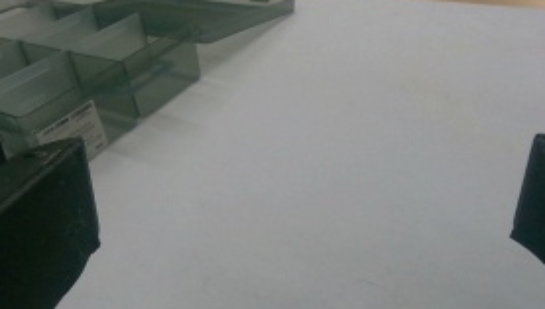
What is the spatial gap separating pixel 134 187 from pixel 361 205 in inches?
4.35

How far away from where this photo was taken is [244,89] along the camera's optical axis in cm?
28.4

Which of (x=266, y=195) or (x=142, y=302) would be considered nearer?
(x=142, y=302)

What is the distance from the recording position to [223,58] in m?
0.326

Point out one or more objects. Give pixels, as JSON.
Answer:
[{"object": "box", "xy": [36, 61]}]

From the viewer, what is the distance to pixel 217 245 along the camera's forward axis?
0.587 ft

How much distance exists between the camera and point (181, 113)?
267 mm

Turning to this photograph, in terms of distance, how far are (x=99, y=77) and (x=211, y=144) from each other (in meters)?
0.068

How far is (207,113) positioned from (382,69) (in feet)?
0.398

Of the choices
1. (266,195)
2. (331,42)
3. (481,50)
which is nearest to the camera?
(266,195)

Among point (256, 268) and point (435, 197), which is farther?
point (435, 197)

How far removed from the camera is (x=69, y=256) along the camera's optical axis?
79 mm

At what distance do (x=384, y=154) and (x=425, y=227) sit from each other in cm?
5.1

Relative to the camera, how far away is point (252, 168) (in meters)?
0.218

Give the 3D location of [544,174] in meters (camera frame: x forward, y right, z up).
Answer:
(0.084, 0.054, -0.004)

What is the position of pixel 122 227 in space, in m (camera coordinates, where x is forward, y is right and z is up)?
(0.192, -0.067, -0.033)

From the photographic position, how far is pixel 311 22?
0.368 m

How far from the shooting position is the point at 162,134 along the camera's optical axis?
0.250 meters
